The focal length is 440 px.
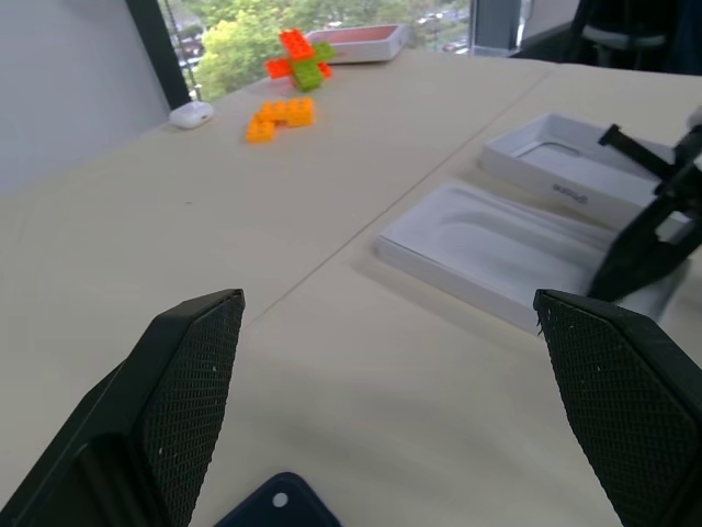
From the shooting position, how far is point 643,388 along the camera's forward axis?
0.217ft

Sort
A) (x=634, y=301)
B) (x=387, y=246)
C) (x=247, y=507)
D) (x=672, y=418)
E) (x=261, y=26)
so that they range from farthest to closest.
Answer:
(x=261, y=26), (x=387, y=246), (x=634, y=301), (x=247, y=507), (x=672, y=418)

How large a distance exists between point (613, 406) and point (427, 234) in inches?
10.03

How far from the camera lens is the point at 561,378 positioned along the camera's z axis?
0.301 feet

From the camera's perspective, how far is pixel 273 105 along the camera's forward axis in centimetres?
52.5

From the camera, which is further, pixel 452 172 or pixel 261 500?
pixel 452 172

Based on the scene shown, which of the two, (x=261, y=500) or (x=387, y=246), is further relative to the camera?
(x=387, y=246)

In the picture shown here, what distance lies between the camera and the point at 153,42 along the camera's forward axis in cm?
75.4

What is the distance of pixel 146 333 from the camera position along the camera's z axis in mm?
73

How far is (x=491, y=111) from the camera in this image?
0.50 metres

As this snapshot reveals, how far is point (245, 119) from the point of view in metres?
0.56

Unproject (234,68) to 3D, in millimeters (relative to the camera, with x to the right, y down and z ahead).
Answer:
(-248, -419, 906)

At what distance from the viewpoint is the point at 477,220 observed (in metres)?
0.33

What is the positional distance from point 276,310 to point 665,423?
0.25m

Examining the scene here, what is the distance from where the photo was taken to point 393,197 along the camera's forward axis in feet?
1.25

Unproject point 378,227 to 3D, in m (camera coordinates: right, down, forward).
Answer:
(0.021, -0.032, 0.349)

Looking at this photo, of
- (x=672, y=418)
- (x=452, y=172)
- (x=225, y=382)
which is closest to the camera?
(x=672, y=418)

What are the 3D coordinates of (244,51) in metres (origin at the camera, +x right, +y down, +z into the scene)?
(-0.229, -0.460, 0.912)

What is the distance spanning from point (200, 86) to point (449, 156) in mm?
645

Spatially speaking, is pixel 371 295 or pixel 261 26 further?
pixel 261 26

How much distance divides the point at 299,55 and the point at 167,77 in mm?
340

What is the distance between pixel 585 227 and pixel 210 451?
31.5cm

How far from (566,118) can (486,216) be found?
0.16 m
